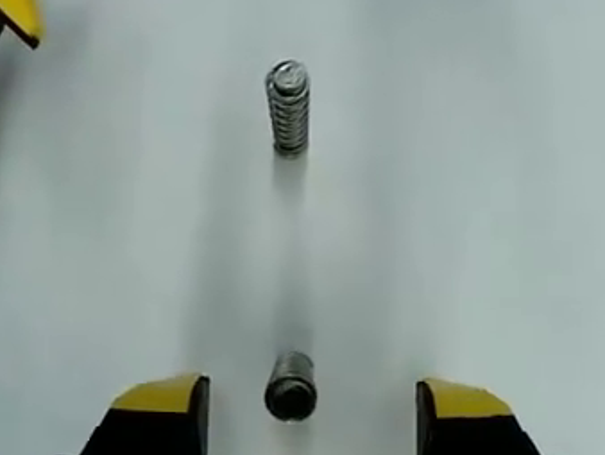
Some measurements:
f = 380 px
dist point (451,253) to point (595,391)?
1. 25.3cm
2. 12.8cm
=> 2. 12.8cm
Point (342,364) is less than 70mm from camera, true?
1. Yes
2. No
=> 2. No
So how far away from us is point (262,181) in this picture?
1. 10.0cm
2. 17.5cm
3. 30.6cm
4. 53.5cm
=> 2. 17.5cm
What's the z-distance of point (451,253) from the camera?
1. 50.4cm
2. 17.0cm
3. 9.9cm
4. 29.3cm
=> 2. 17.0cm
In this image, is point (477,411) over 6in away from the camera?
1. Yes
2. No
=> 2. No
